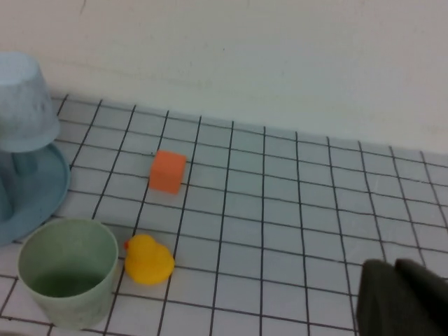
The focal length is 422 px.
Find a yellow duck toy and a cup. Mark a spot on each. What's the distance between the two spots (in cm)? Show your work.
Yellow duck toy: pixel (147, 260), depth ≈ 41.3 cm
Cup: pixel (66, 270), depth ≈ 40.1 cm
Gap in the image plane ≈ 7.3 cm
Depth gap = 41.3 - 40.1 = 1.2 cm
Total distance = √(gap in the image plane² + depth gap²) = √(7.3² + 1.2²) = 7.4 cm
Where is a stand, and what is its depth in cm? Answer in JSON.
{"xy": [32, 192], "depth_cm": 47.5}
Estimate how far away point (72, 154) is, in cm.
52.8
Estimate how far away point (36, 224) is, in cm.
44.6
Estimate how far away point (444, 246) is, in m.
0.523
